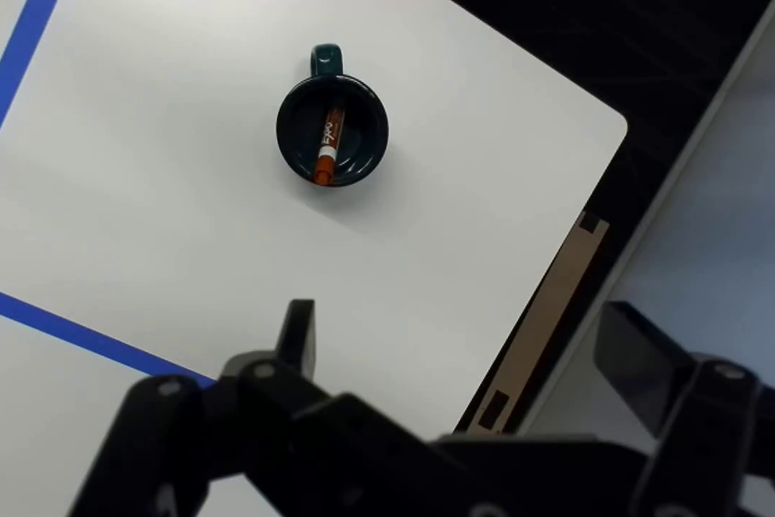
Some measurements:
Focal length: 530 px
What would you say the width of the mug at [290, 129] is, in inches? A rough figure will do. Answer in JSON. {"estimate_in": 4}
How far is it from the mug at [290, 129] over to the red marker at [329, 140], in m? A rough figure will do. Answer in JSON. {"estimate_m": 0.04}
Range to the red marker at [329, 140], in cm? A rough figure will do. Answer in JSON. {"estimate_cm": 50}
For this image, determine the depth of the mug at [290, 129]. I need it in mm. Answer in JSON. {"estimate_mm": 504}
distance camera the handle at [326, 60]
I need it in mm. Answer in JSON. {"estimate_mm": 485}
